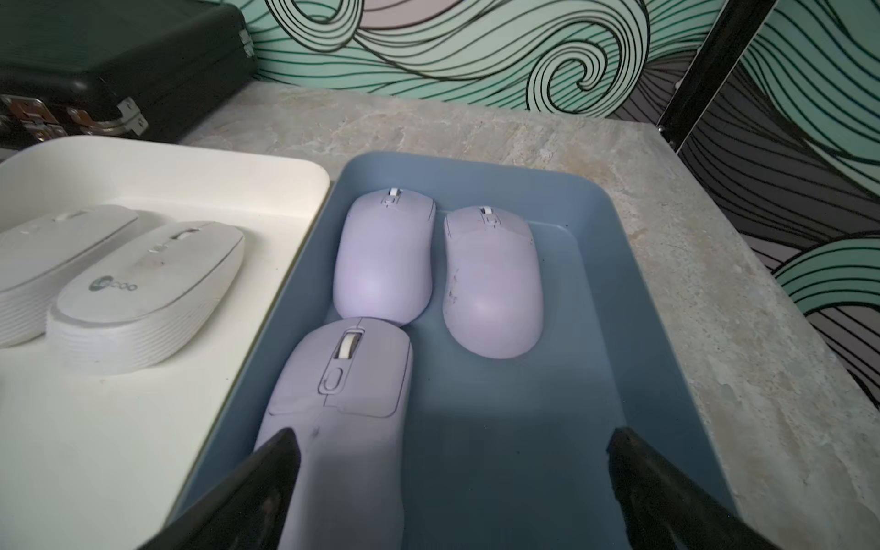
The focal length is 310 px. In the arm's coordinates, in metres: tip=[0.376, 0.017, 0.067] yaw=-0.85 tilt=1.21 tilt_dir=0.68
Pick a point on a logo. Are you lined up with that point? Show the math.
Logo: at (111, 283)
Where the gripper would land if it went straight down: (430, 489)
Error right in the picture ≈ -0.157 m
Error up in the picture ≈ 0.066 m
Picture right, in the arm's axes = (cos(yaw), sin(yaw)) = (cos(-0.85), sin(-0.85)) = (0.660, -0.751)
Picture up, in the arm's axes = (-sin(yaw), cos(yaw)) = (0.751, 0.660)
Move = error right × picture right + error up × picture up = -0.157 × (0.660, -0.751) + 0.066 × (0.751, 0.660) = (-0.054, 0.161) m
New position = tip + move = (0.376, 0.017) + (-0.054, 0.161) = (0.322, 0.178) m
Length of the move = √((-0.054)² + 0.161²) = 0.170 m
Lined up (within 0.02 m)? 0.170 ≥ 0.02, so no
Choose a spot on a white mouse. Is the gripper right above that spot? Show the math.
White mouse: at (143, 294)
Where the gripper would land if it went straight down: (430, 489)
Error right in the picture ≈ -0.141 m
Error up in the picture ≈ 0.062 m
Picture right, in the arm's axes = (cos(yaw), sin(yaw)) = (cos(-0.85), sin(-0.85)) = (0.660, -0.751)
Picture up, in the arm's axes = (-sin(yaw), cos(yaw)) = (0.751, 0.660)
Move = error right × picture right + error up × picture up = -0.141 × (0.660, -0.751) + 0.062 × (0.751, 0.660) = (-0.046, 0.147) m
New position = tip + move = (0.376, 0.017) + (-0.046, 0.147) = (0.330, 0.164) m
Length of the move = √((-0.046)² + 0.147²) = 0.154 m
Lined up (within 0.02 m)? 0.154 ≥ 0.02, so no
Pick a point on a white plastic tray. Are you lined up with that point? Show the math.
White plastic tray: at (119, 428)
Where the gripper would land if it went straight down: (430, 489)
Error right in the picture ≈ -0.141 m
Error up in the picture ≈ 0.017 m
Picture right, in the arm's axes = (cos(yaw), sin(yaw)) = (cos(-0.85), sin(-0.85)) = (0.660, -0.751)
Picture up, in the arm's axes = (-sin(yaw), cos(yaw)) = (0.751, 0.660)
Move = error right × picture right + error up × picture up = -0.141 × (0.660, -0.751) + 0.017 × (0.751, 0.660) = (-0.080, 0.117) m
New position = tip + move = (0.376, 0.017) + (-0.080, 0.117) = (0.296, 0.134) m
Length of the move = √((-0.080)² + 0.117²) = 0.142 m
Lined up (within 0.02 m)? 0.142 ≥ 0.02, so no
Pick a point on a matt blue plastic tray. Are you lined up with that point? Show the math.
Matt blue plastic tray: at (523, 428)
Where the gripper would land if it went straight down: (430, 489)
Error right in the picture ≈ 0.047 m
Error up in the picture ≈ 0.026 m
Picture right, in the arm's axes = (cos(yaw), sin(yaw)) = (cos(-0.85), sin(-0.85)) = (0.660, -0.751)
Picture up, in the arm's axes = (-sin(yaw), cos(yaw)) = (0.751, 0.660)
Move = error right × picture right + error up × picture up = 0.047 × (0.660, -0.751) + 0.026 × (0.751, 0.660) = (0.051, -0.018) m
New position = tip + move = (0.376, 0.017) + (0.051, -0.018) = (0.427, -0.001) m
Length of the move = √(0.051² + (-0.018)²) = 0.054 m
Lined up (within 0.02 m)? 0.054 ≥ 0.02, so no
